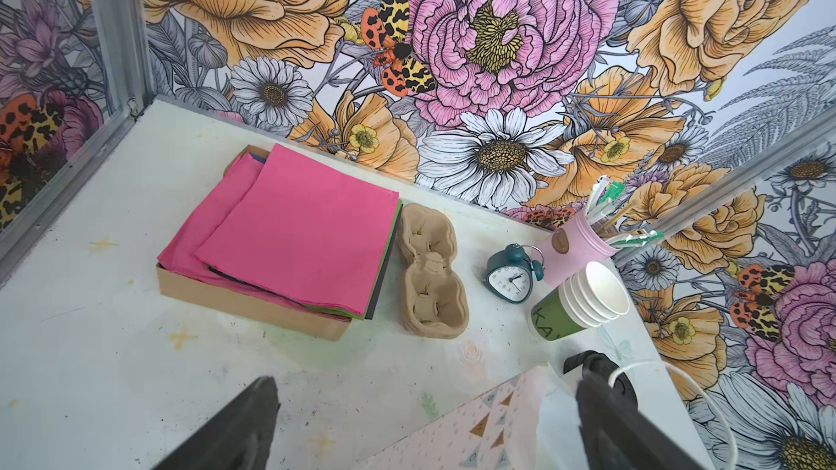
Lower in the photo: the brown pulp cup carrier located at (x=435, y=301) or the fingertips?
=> the fingertips
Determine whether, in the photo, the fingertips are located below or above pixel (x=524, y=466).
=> above
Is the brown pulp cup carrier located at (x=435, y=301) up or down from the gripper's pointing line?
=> down
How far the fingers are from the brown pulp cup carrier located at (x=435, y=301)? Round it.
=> 16 inches
